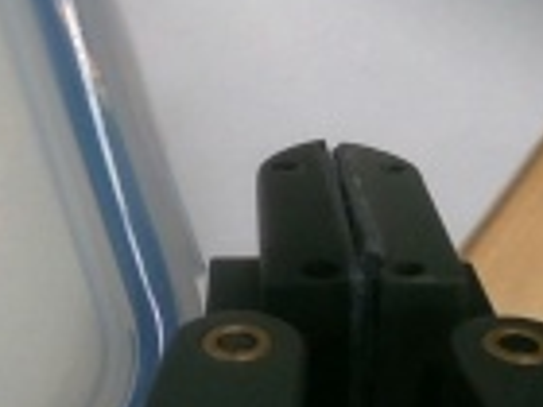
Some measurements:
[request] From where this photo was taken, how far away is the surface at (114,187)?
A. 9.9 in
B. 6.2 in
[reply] B.
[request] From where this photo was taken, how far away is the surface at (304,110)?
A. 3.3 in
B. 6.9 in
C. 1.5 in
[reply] B.
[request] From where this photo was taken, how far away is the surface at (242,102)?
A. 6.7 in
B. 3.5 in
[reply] A.
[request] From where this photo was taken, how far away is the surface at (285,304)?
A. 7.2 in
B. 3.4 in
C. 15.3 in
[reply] B.
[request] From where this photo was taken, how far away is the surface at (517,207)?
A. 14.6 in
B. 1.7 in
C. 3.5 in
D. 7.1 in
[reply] D.
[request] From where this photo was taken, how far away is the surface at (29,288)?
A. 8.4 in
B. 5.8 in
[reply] B.
